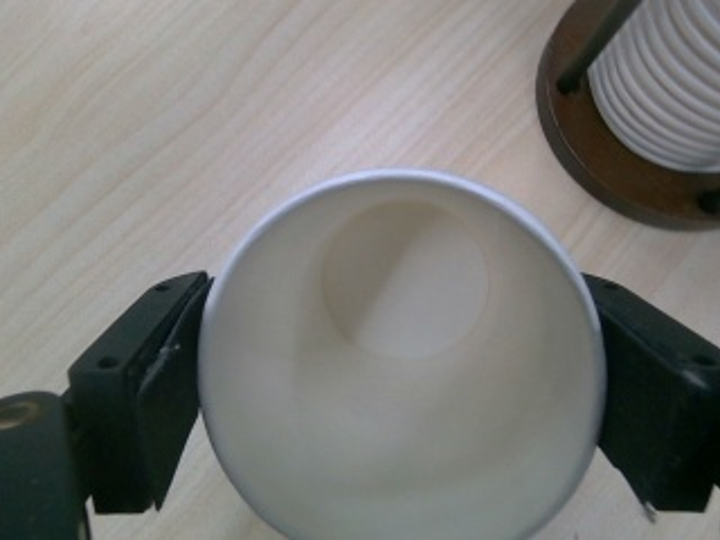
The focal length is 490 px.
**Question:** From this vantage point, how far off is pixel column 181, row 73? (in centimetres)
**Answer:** About 19.2 centimetres.

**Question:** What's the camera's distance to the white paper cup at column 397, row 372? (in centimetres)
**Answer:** About 10.9 centimetres.

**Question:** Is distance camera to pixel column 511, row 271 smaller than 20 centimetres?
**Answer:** Yes.

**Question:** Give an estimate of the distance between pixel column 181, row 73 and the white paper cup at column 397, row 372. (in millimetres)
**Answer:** About 153 millimetres.

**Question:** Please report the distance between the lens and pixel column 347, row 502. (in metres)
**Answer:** About 0.088 metres.

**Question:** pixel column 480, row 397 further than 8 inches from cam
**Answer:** No.

